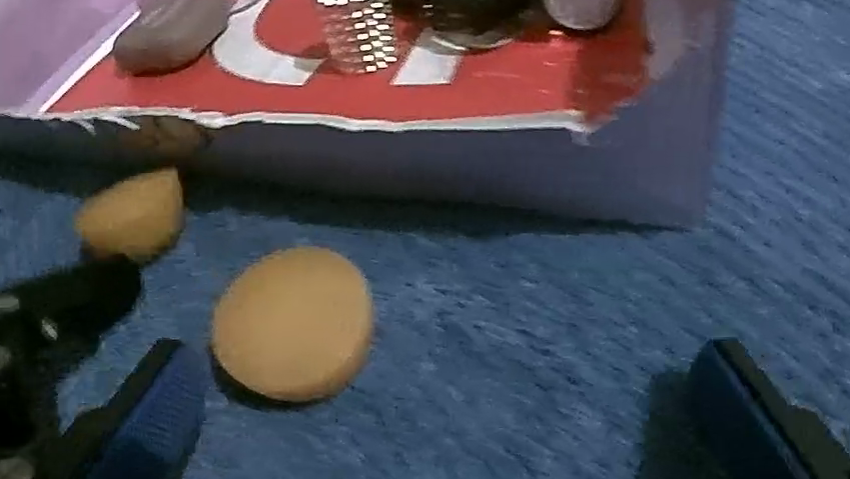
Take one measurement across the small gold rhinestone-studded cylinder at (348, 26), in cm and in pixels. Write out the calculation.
Real size ≈ 2.6 cm
Endpoints: (324, 33), (394, 15)
Size in pixels = √((394 − 324)² + (33 − 15)²) = 72 px
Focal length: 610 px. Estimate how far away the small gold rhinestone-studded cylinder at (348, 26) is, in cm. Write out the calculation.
Distance from the camera = focal length × real size ÷ size in pixels = 610 × 2.6 ÷ 72 = 22.0 cm
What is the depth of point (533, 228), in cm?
15.6
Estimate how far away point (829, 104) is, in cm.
16.9
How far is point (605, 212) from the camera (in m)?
0.15
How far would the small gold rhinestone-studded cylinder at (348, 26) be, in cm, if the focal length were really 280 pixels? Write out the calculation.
Distance from the camera = focal length × real size ÷ size in pixels = 280 × 2.6 ÷ 72 = 10.1 cm
